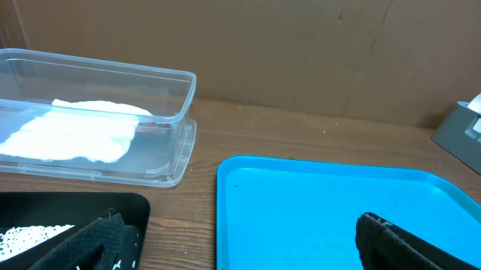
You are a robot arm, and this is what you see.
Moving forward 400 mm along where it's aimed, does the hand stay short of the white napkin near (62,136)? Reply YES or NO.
NO
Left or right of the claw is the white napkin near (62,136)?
left
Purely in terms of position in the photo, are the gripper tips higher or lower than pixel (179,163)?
lower
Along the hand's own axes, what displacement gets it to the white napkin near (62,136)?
221 mm to the left / 60 mm down / 198 mm forward
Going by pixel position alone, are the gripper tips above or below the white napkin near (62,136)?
below
